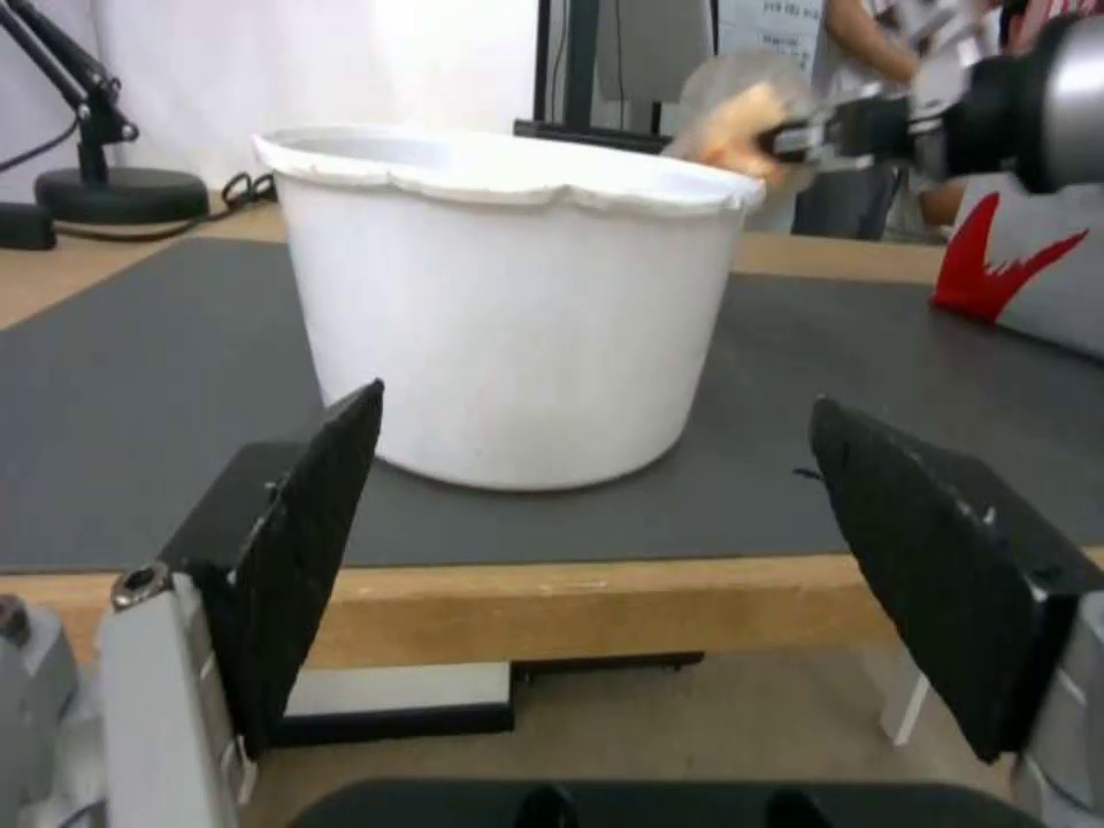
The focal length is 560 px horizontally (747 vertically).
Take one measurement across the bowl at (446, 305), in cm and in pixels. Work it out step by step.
Real size ~ 17.4 cm
Edges: (296, 286), (710, 339)
Apparent size = sqrt((710 - 296)**2 + (339 - 286)**2) = 417 px
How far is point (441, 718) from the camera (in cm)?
111.7
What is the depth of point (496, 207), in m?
0.174
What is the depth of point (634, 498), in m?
0.235
